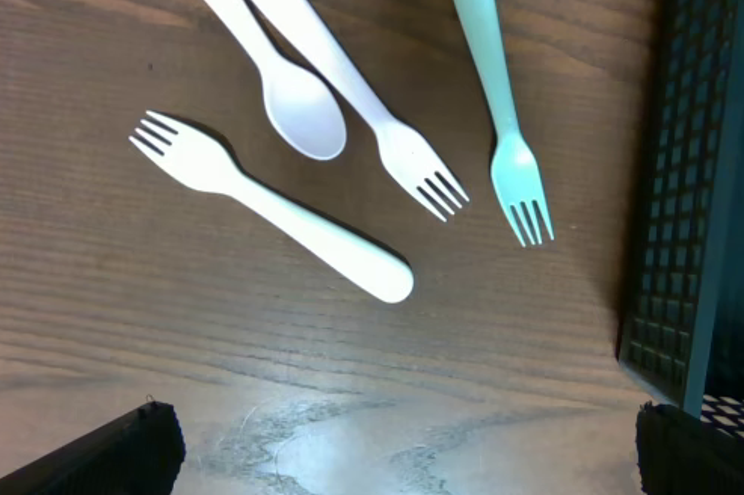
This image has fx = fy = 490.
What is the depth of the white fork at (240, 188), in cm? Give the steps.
Real size ≈ 15.8 cm
Endpoints: (142, 125), (406, 295)
Size in the image = √((406 − 142)² + (295 − 125)²) = 314 px
Distance = focal length × real size ÷ size in the image = 490 × 15.8 ÷ 314 = 24.7 cm
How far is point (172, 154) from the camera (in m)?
0.24
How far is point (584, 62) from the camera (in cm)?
26.5
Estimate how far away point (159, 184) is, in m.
0.24
